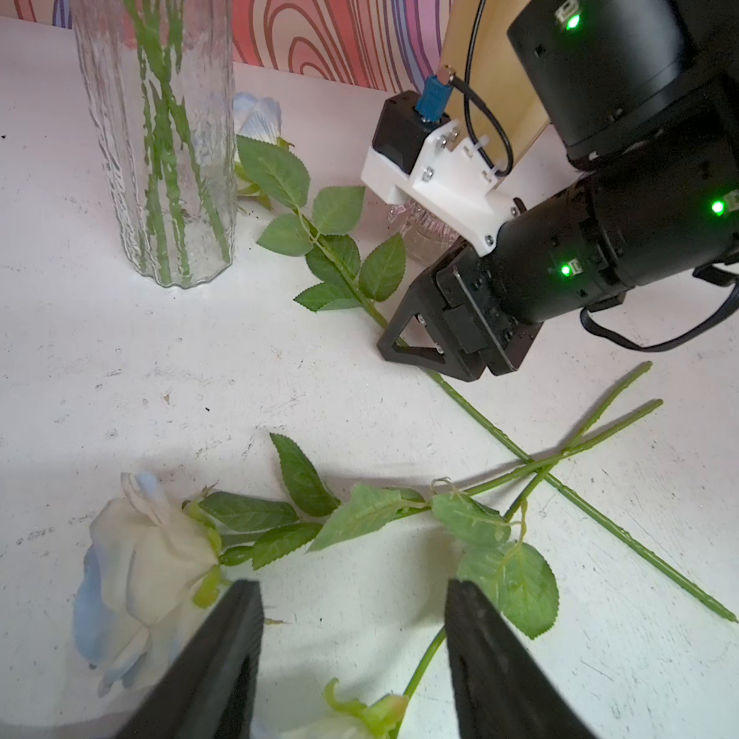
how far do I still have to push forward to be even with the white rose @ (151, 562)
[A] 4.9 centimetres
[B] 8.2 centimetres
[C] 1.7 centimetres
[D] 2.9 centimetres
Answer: A
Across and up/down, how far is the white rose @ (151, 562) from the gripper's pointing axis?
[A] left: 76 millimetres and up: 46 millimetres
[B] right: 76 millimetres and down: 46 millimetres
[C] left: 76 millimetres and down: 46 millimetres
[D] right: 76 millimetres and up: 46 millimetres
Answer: C
